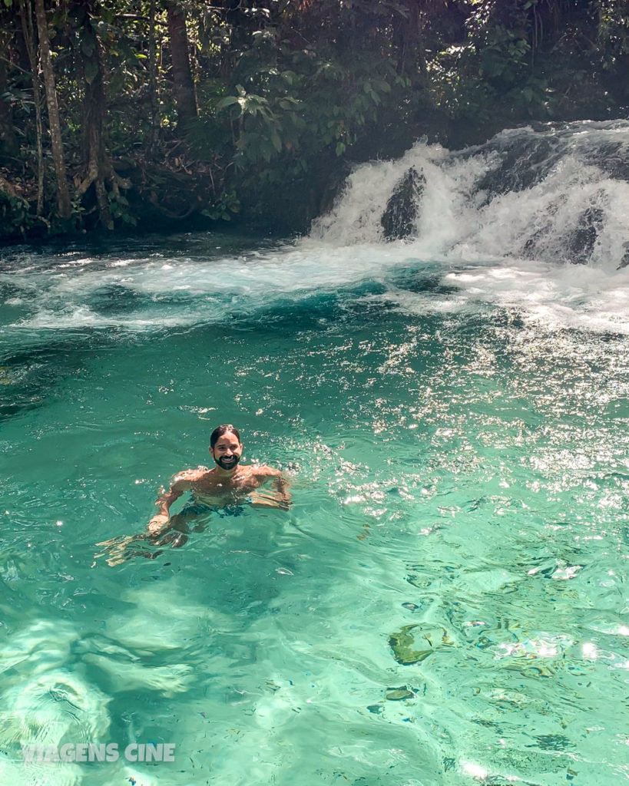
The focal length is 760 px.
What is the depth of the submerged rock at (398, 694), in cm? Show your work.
Endpoints: (385, 695), (414, 692)
Physical span ≈ 13.7 cm
Span in the image = √((414 - 385)² + (695 - 692)²) = 29 px
Distance from the camera = focal length × physical span / span in the image = 760 × 13.7 / 29 = 359.0 cm
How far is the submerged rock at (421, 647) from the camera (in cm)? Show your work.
Endpoints: (394, 658), (446, 630)
Physical span ≈ 30.0 cm
Span in the image = √((446 - 394)² + (658 - 630)²) = 59 px
Distance from the camera = focal length × physical span / span in the image = 760 × 30.0 / 59 = 386.4 cm
